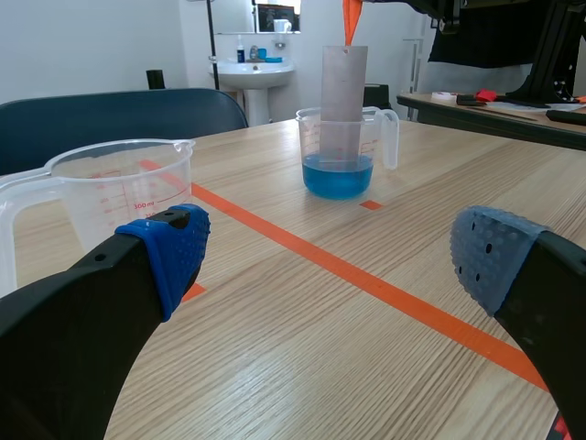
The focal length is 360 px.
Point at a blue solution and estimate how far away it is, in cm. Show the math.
Position in the image: (326, 182)
Edge pixels: (303, 175), (370, 178)
Apparent size = sqrt((370 - 303)**2 + (178 - 175)**2) = 67 px
Physical size ~ 7.4 cm
Depth = focal length * physical size / apparent size = 360 * 7.4 / 67 = 39.8 cm
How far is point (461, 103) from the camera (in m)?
0.925
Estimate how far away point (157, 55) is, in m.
2.128
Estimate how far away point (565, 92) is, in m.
0.894
